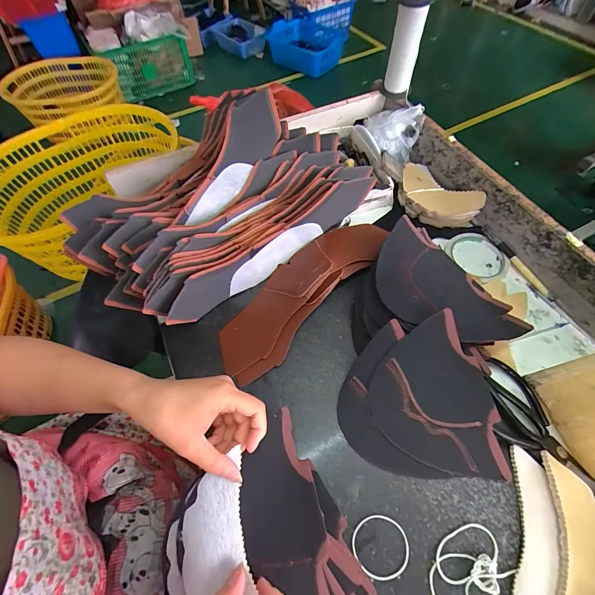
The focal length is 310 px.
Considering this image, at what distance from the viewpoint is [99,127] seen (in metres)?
1.248

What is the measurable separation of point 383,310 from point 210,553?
297 millimetres

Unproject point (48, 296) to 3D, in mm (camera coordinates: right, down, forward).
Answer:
(-1023, -5, 1266)

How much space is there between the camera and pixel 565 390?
0.337 meters

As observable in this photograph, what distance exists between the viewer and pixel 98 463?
338 millimetres

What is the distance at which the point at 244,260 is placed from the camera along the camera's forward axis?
1.328ft

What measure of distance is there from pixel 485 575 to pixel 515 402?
174 mm

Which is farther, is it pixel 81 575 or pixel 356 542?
pixel 356 542

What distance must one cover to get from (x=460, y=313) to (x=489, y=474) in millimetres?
177

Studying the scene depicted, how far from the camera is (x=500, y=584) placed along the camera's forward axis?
28.6 cm

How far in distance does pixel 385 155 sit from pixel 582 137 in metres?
1.718

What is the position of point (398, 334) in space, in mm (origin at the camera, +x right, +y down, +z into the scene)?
(123, 45, 377)

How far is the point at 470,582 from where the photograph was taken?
11.27 inches

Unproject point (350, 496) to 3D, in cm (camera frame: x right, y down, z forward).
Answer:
(5.5, 21.0, 32.4)

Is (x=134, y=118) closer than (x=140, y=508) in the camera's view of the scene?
No

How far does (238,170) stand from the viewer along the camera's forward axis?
44.3 cm

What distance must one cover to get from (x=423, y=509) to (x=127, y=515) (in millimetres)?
305

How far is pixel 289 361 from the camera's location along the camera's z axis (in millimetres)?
398

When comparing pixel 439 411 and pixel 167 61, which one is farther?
pixel 167 61

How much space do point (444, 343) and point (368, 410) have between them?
0.119 meters

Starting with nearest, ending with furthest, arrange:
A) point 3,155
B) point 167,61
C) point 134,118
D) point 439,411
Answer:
point 439,411
point 3,155
point 134,118
point 167,61

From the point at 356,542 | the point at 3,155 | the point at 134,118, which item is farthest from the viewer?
the point at 134,118

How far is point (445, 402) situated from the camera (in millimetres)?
351
